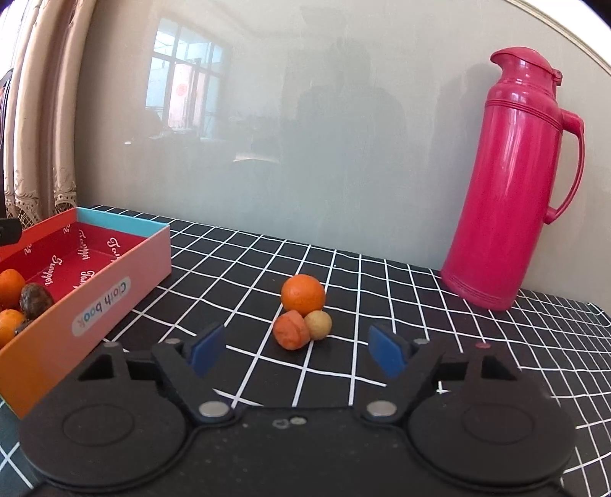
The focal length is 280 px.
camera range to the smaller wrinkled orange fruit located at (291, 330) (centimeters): 22
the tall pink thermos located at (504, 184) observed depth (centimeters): 29
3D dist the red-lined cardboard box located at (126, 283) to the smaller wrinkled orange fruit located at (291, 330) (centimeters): 15
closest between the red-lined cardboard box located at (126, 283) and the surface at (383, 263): red-lined cardboard box located at (126, 283)
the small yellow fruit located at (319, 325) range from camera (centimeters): 24
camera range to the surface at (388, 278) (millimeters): 377
